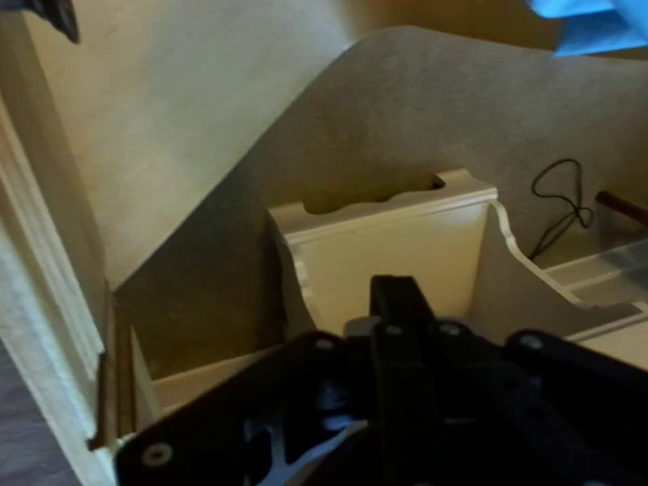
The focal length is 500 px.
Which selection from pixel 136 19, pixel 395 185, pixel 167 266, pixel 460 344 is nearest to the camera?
pixel 460 344

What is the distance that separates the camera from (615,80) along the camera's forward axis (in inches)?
46.33

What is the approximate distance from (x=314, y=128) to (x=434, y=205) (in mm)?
275

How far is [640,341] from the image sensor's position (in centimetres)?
66.2

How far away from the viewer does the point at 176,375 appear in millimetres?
1081

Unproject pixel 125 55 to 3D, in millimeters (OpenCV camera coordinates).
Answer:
(-153, -144, 378)

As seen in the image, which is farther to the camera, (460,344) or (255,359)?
(255,359)

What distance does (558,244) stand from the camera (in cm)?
138.6

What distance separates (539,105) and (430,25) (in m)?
0.856

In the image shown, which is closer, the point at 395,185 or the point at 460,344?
the point at 460,344

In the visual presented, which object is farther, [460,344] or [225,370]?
[225,370]

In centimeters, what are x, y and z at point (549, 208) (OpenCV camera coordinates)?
(57.9, -8.8, 129.9)

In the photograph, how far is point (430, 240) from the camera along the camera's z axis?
1.011m

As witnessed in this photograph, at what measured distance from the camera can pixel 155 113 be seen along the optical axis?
0.402 meters

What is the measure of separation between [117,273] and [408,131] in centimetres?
71.5

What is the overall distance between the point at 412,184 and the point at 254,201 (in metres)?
0.349

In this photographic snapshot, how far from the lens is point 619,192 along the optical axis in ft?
4.501

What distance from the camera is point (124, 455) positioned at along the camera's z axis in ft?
0.274

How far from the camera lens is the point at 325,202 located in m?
1.008

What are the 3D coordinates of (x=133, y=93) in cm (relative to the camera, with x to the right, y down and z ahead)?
(-15.2, -11.9, 39.1)

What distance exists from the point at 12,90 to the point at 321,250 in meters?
0.782

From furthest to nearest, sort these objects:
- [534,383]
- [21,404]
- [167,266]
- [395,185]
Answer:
[395,185] → [167,266] → [21,404] → [534,383]

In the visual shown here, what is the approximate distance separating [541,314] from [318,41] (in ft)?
2.473
